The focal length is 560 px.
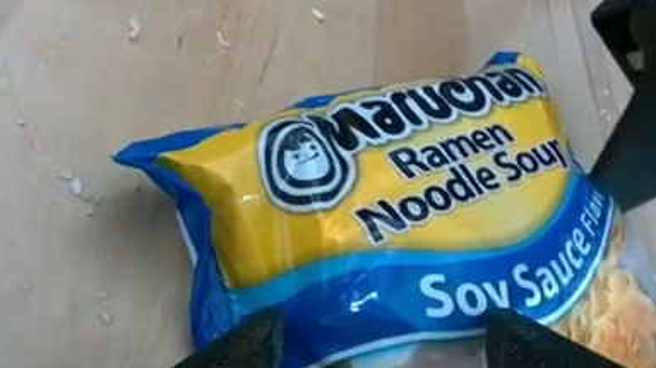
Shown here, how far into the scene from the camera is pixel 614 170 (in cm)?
16.8

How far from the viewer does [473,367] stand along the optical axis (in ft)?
0.33

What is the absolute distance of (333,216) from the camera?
102mm

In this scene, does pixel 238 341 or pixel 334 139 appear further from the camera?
pixel 334 139

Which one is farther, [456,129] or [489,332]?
[456,129]

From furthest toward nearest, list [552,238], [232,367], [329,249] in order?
[552,238], [329,249], [232,367]

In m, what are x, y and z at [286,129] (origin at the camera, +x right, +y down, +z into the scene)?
(-0.008, -0.010, 0.106)

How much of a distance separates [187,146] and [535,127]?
0.08 metres

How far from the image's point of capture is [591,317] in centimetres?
12.2

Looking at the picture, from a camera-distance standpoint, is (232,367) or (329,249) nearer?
(232,367)

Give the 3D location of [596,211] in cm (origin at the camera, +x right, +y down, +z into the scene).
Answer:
(6.6, 0.7, 13.6)

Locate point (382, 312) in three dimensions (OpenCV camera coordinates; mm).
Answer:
(10, 23, 99)

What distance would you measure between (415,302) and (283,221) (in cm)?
2.8

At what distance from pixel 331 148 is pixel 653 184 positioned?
11.6cm

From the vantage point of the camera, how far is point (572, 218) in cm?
12.8

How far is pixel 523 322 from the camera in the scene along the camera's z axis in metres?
0.10

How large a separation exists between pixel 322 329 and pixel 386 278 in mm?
15

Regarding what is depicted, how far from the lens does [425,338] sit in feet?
0.33

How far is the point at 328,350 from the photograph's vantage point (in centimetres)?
9.8

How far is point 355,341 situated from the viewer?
98 millimetres

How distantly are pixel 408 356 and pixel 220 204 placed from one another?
0.04 m

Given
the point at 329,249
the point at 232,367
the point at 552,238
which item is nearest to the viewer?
the point at 232,367
